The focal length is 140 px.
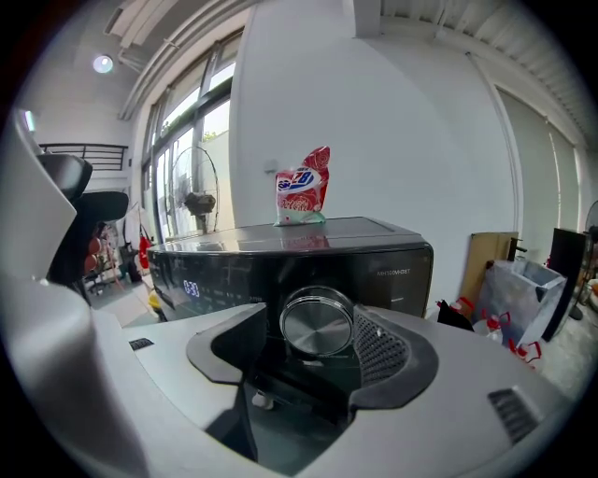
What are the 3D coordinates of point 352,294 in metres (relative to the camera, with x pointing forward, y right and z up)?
(0.113, 0.040, -0.048)

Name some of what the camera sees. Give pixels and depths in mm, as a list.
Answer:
- dial [318,324]: 103 mm

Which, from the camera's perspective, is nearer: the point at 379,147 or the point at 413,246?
the point at 413,246

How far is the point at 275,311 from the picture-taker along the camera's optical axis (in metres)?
0.129

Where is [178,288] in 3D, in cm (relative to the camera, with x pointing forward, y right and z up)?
(17.4, -20.3, -8.1)

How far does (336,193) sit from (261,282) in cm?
79.8

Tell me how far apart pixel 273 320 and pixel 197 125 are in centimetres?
256.6

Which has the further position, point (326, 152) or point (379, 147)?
point (379, 147)

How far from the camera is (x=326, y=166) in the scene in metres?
0.401

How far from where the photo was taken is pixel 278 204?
429 millimetres

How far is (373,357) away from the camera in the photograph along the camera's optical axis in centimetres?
6.2

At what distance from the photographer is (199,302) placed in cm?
16.1

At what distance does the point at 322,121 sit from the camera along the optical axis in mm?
747

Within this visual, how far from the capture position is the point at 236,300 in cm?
14.0

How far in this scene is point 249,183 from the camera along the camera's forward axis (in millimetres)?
966

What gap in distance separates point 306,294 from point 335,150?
0.898m

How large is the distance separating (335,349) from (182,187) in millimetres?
2531

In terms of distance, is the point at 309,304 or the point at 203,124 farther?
the point at 203,124
